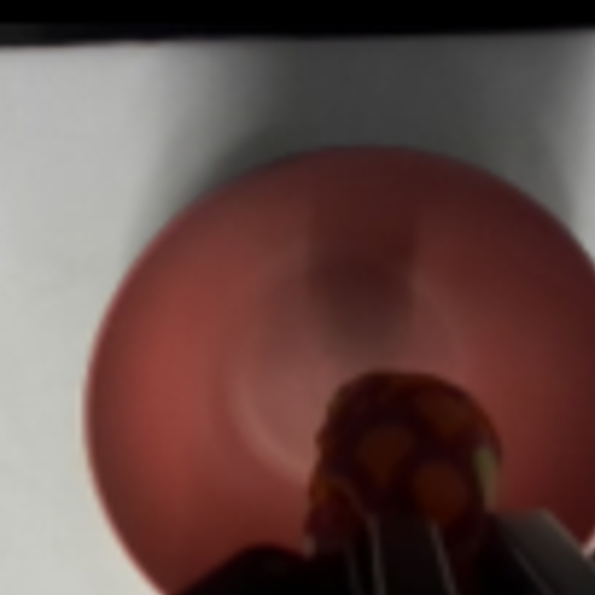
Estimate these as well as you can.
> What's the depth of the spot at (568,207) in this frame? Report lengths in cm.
Around 27.5cm
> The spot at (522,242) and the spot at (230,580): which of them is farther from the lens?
The spot at (522,242)
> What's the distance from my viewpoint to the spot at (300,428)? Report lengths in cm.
Around 28.3cm
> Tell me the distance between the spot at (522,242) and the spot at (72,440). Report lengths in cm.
Around 18.8cm
